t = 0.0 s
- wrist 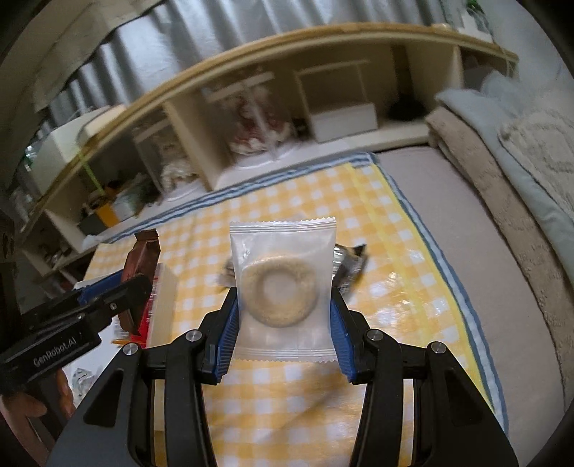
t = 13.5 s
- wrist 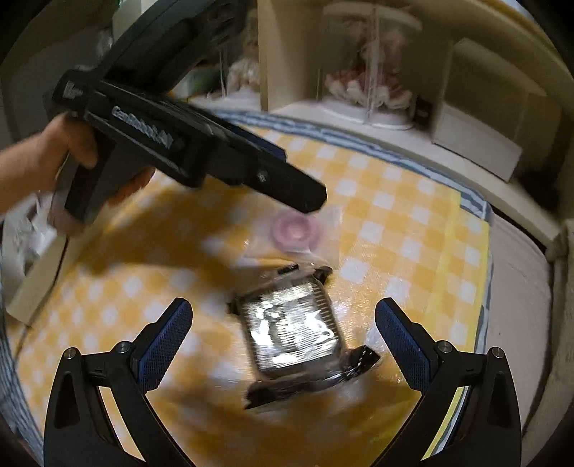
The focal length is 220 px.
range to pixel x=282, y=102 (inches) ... 13.5
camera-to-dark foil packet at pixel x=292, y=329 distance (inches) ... 4.4
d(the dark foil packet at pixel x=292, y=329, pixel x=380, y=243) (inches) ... 4.1
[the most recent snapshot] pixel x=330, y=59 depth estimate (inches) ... 12.5
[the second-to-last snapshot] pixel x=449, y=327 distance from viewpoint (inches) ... 7.0
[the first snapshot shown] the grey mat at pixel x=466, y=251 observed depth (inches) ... 9.5
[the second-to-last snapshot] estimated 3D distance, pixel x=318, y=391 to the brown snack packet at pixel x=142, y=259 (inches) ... 8.5
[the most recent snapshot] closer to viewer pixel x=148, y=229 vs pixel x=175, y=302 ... pixel x=175, y=302
